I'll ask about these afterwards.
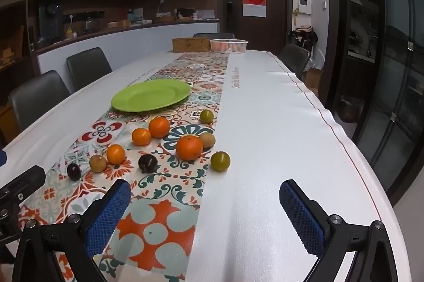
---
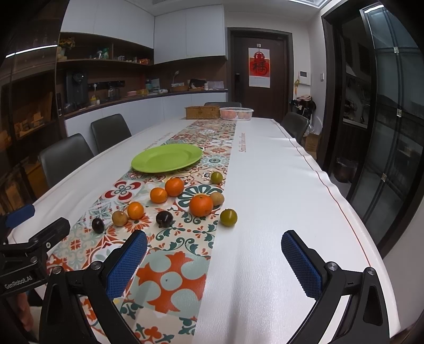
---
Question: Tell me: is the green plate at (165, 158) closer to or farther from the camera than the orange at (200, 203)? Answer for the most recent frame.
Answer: farther

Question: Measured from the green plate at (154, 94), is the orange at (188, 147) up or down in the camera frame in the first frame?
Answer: down

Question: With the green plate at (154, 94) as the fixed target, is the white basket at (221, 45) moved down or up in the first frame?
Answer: down

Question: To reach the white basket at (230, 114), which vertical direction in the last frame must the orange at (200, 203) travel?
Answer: up

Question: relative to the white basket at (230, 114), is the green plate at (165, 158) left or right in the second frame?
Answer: left

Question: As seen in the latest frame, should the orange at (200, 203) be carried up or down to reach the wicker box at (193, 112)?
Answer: up

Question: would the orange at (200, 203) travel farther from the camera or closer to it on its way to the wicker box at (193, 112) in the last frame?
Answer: farther

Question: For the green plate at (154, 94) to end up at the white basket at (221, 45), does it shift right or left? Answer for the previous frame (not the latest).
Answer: right

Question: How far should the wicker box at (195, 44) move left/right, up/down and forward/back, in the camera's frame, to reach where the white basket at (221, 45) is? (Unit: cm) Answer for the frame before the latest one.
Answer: right: 16.9 cm, then down: 3.3 cm, then back: 4.7 cm

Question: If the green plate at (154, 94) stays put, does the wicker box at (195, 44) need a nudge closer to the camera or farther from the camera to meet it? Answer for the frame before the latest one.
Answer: closer

